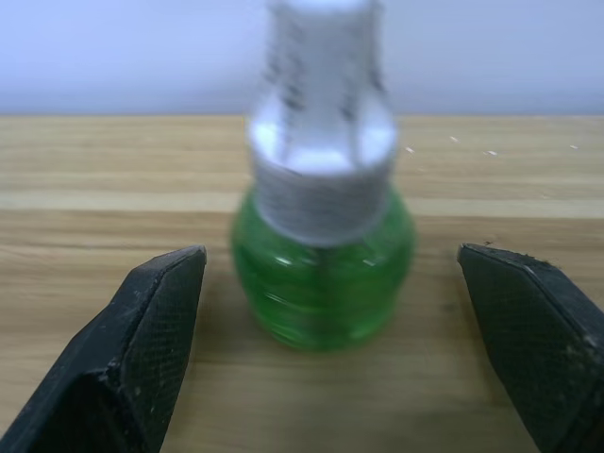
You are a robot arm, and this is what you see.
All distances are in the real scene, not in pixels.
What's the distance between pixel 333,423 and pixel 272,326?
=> About 25 mm
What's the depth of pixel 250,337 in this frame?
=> About 91 mm
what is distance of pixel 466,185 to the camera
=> About 127 mm
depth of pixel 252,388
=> About 85 mm
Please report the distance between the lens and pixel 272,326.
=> About 86 mm
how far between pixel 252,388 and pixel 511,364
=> About 56 mm
